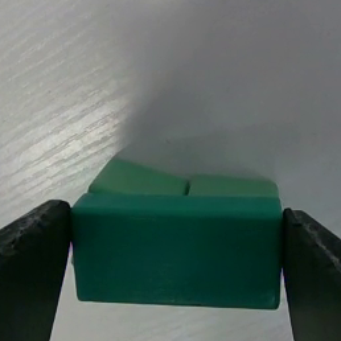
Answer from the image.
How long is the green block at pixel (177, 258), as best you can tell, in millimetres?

57 mm

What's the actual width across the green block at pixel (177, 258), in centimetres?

3.1 cm

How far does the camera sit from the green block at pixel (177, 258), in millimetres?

144 mm

